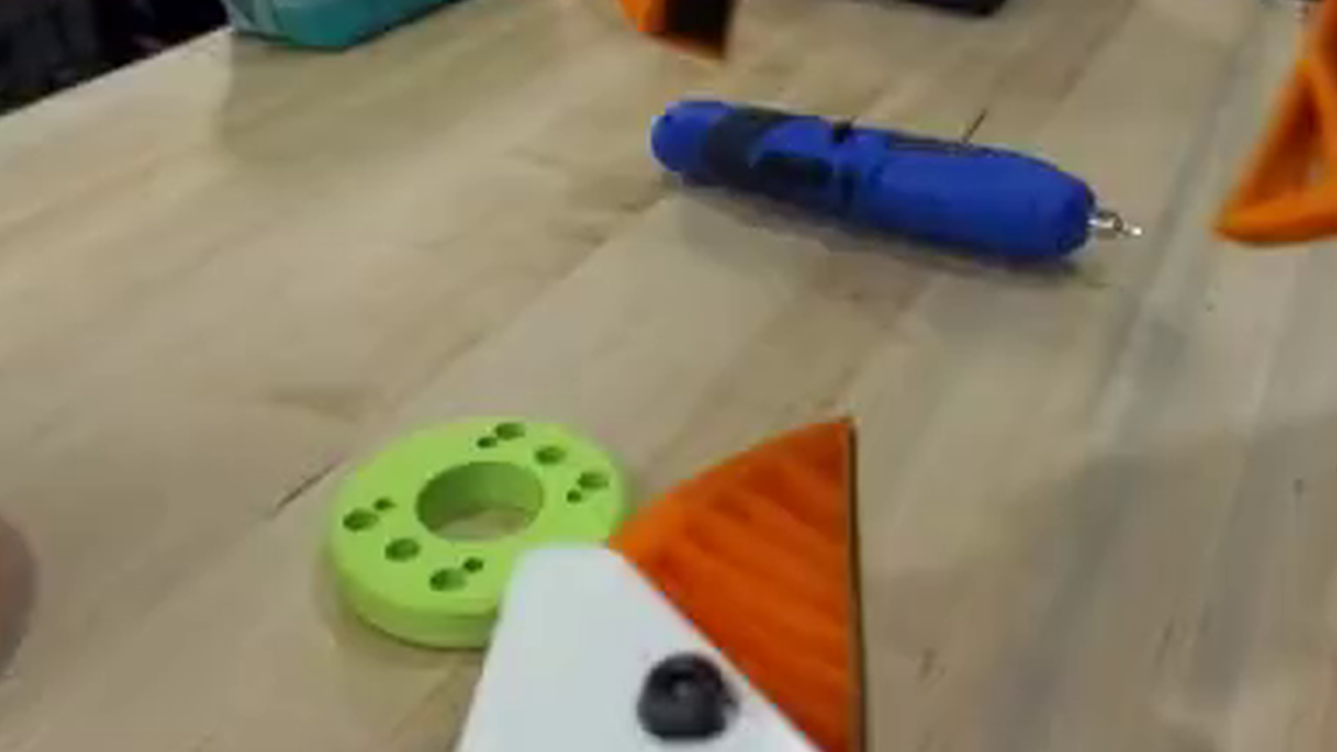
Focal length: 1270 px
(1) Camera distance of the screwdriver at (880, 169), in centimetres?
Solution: 56.8
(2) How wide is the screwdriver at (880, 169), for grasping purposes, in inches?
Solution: 1.9
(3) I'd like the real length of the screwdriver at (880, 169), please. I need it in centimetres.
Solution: 23.0
